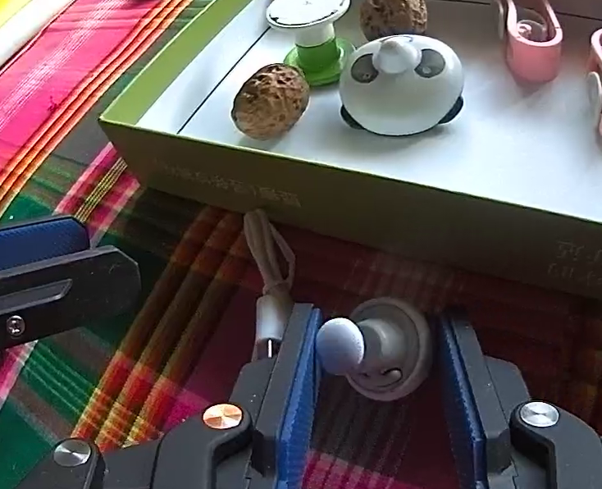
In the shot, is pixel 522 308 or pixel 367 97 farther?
pixel 367 97

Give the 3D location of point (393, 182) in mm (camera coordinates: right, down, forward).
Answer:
(22, -15, 119)

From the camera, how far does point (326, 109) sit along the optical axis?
0.630ft

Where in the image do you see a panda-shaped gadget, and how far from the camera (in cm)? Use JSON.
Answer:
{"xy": [401, 90], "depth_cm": 16.6}

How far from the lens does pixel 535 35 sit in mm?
173

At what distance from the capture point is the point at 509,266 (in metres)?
0.125

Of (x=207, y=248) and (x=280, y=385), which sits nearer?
(x=280, y=385)

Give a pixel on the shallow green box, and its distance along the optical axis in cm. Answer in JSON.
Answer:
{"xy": [460, 209], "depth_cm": 11.5}

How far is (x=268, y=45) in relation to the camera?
22.8 centimetres

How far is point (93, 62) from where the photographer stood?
27.9 cm

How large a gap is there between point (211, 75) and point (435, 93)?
10.1 cm

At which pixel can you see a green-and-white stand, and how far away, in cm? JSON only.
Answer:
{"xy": [312, 29], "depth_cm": 17.7}

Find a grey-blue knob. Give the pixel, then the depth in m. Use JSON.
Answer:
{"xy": [390, 361], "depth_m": 0.107}

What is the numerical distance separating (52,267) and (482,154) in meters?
0.137

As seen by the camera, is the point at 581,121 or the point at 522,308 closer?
the point at 522,308

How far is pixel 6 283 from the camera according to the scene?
0.110m

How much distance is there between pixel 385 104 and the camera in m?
0.169

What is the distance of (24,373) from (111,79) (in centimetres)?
16.8

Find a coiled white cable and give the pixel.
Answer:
(271,275)

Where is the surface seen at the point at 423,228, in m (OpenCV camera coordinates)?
(0.032, -0.004, 0.129)

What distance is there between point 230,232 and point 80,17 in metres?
0.271

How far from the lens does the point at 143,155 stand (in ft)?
0.559
